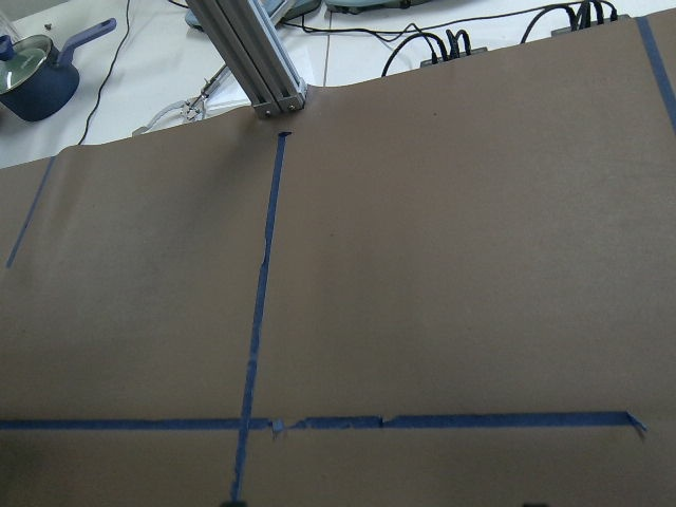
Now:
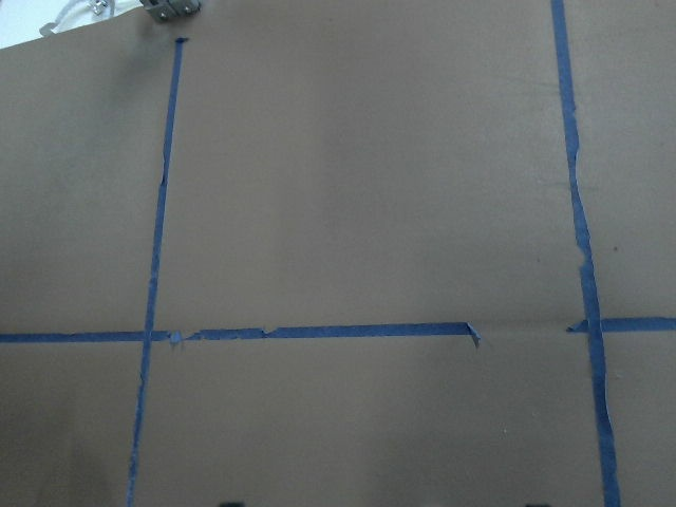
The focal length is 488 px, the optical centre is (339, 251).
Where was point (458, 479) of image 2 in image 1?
out of view
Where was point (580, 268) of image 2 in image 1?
out of view
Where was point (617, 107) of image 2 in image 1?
out of view
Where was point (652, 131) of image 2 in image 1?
out of view
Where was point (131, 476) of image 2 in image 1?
out of view
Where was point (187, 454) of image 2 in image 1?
out of view
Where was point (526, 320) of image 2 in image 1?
out of view
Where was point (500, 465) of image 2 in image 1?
out of view
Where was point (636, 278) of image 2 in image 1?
out of view
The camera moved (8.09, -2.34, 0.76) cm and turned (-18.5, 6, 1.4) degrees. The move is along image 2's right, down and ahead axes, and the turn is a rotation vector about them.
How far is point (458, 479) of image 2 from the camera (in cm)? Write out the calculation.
In image 1: out of view, so can't triangulate
Estimated depth ≈ 34.6 cm
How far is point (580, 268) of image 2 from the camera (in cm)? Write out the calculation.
In image 1: out of view, so can't triangulate
Estimated depth ≈ 35.2 cm
